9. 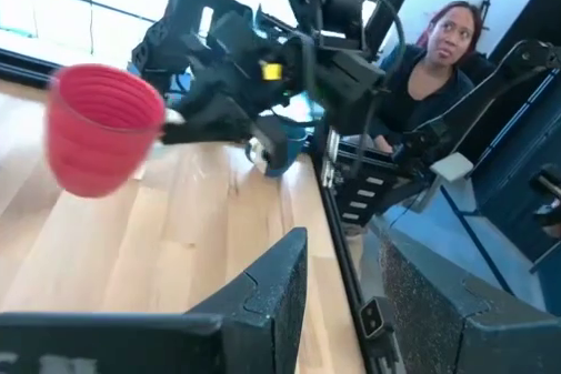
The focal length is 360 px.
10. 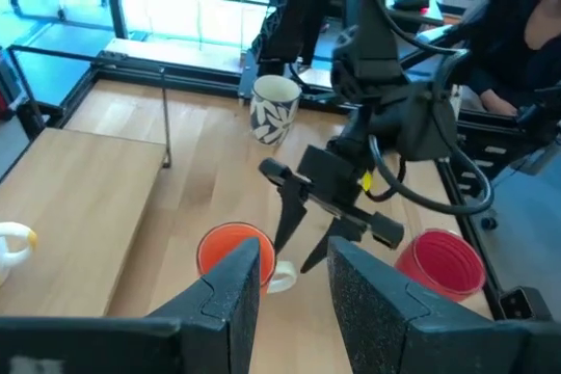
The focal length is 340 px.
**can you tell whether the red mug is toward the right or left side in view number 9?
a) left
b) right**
a

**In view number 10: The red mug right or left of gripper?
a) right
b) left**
a

